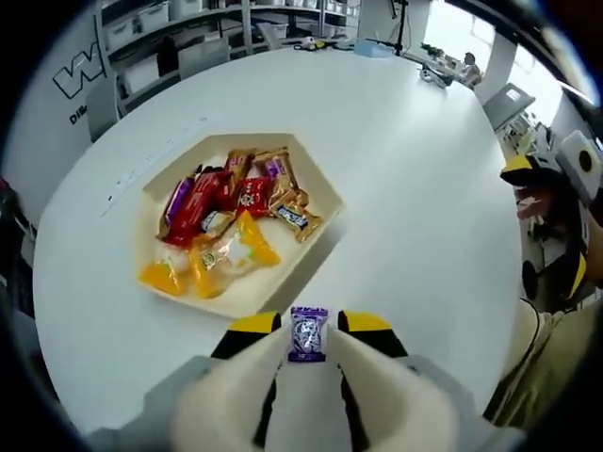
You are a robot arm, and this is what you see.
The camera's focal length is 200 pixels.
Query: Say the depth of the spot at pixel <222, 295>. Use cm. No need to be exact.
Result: 14 cm
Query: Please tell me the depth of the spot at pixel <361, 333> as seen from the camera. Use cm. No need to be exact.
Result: 8 cm
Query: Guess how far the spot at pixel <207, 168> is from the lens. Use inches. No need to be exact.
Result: 8 in
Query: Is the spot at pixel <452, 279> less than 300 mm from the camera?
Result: Yes
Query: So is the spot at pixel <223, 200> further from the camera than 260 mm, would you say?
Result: No
